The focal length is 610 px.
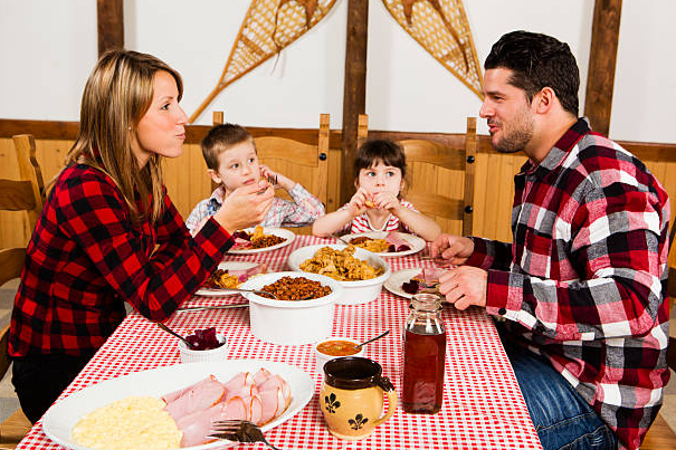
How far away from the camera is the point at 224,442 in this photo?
85 cm

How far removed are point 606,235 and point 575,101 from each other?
0.43m

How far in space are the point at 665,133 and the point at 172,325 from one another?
3.46m

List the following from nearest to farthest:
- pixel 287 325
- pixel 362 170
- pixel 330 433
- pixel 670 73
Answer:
1. pixel 330 433
2. pixel 287 325
3. pixel 362 170
4. pixel 670 73

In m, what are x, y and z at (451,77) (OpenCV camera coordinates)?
(0.72, -0.93, 3.85)

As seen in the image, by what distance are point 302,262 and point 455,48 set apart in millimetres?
2512

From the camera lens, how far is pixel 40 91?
4.01m

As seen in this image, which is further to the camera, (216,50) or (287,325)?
(216,50)

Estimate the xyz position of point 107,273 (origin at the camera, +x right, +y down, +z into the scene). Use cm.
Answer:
(-50, 10, 132)

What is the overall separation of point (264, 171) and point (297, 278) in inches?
56.1

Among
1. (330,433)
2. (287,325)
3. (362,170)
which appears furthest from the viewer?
(362,170)

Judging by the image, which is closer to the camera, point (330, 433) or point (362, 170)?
point (330, 433)

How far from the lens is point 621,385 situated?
137cm

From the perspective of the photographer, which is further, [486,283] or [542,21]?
[542,21]

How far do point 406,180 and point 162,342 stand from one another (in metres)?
1.81

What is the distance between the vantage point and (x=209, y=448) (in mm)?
835

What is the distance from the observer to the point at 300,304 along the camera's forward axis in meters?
1.23

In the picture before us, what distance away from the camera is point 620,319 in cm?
125

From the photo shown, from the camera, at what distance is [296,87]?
3923mm

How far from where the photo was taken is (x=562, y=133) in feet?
5.12

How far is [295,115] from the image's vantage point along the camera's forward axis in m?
3.95

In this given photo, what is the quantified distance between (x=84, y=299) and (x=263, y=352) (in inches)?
21.4

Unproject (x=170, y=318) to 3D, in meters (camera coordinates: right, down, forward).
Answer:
(-0.38, 0.21, 1.39)
